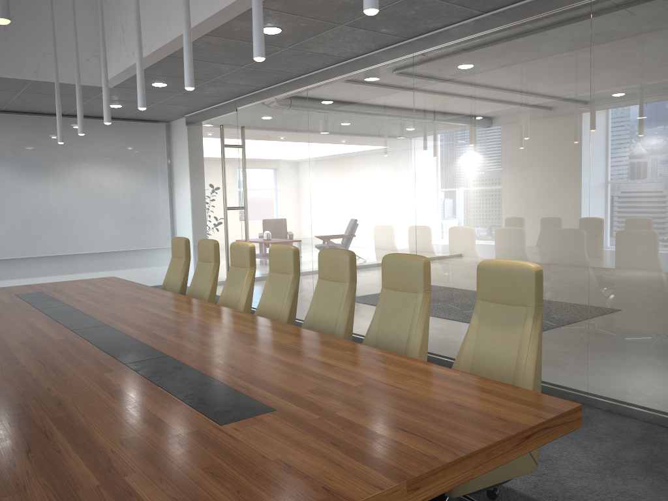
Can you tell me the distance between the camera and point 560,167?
496 centimetres

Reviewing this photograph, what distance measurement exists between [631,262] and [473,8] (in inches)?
103

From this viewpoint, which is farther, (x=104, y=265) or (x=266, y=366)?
(x=104, y=265)

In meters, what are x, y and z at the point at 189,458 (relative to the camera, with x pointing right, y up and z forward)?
(-0.51, -0.73, 2.04)

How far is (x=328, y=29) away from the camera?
575 cm

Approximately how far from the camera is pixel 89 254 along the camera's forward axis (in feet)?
36.1

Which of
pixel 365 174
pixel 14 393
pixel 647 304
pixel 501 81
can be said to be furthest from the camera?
pixel 365 174

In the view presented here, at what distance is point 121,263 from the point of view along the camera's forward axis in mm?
11354

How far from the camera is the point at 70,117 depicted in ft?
35.0

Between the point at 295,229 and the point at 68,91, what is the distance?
12.8 feet

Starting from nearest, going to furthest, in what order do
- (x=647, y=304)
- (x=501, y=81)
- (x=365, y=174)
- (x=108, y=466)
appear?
(x=108, y=466) → (x=647, y=304) → (x=501, y=81) → (x=365, y=174)

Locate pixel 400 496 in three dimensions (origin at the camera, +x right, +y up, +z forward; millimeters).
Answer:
(208, -770, 1814)

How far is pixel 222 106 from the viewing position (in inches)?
384

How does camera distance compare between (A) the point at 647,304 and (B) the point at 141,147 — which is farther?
(B) the point at 141,147

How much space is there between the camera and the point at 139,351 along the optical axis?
3564mm

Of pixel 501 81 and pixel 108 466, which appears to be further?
pixel 501 81

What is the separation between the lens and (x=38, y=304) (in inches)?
216

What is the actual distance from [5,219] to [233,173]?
4.04 m

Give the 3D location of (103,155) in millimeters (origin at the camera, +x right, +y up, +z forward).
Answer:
(-4327, 1781, 10854)

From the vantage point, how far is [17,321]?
15.3 ft

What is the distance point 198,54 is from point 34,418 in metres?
5.07

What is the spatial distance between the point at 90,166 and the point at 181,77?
3.94 m

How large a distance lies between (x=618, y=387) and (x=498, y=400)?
2.73 m
